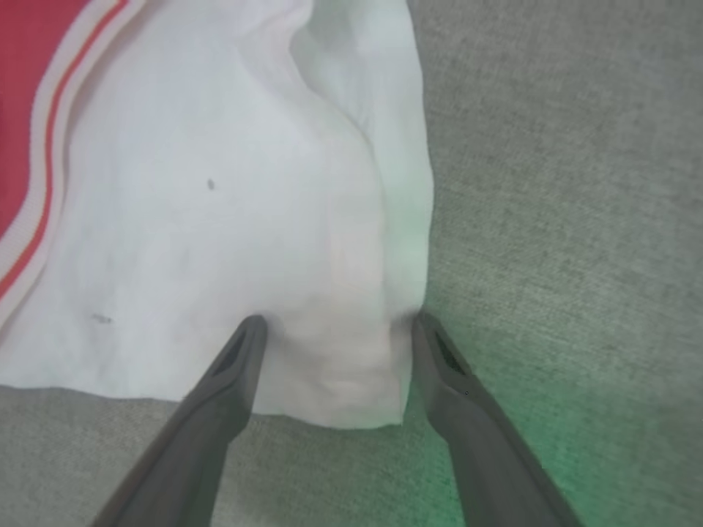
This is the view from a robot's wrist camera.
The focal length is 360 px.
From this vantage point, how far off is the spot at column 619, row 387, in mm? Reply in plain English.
From where the picture was taken, the spot at column 619, row 387 is about 97 mm away.
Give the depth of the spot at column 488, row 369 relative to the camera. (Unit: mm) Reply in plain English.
The camera is separated from the spot at column 488, row 369 by 99 mm.
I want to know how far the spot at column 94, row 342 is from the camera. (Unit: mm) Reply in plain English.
The distance between the camera and the spot at column 94, row 342 comes out to 109 mm.
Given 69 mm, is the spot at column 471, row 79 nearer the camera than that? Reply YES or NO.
NO
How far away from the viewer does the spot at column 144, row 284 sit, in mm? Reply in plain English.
Seen from the camera, the spot at column 144, row 284 lies at a depth of 109 mm.
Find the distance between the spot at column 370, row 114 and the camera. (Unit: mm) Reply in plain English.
The depth of the spot at column 370, row 114 is 106 mm.
